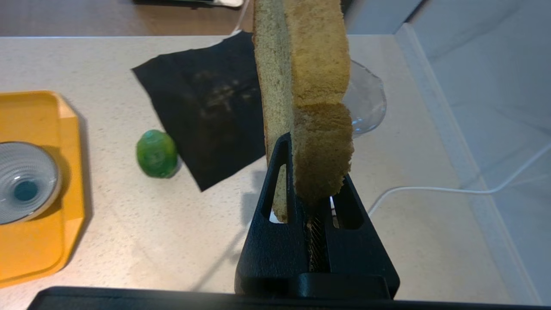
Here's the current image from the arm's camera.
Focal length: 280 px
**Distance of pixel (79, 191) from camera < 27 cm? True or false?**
False

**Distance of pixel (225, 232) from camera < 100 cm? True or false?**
True

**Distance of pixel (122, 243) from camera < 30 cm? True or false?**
False

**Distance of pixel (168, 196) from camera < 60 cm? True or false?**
True

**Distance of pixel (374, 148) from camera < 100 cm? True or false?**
True

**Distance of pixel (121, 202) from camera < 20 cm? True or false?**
False

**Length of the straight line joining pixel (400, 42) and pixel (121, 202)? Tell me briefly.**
Straight-line distance, pixel (400, 42) to pixel (121, 202): 80.3 cm.

